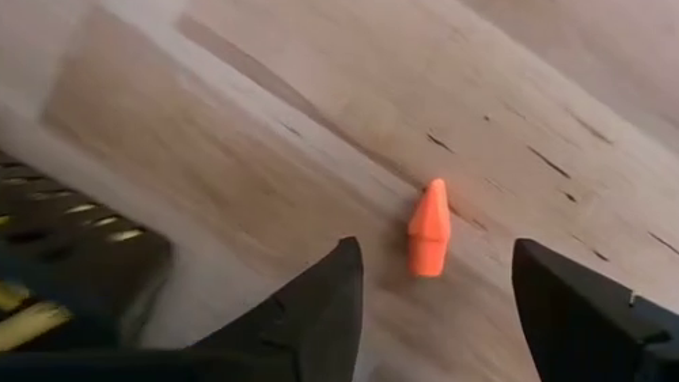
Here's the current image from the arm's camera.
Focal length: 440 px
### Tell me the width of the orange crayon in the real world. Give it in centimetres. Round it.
1

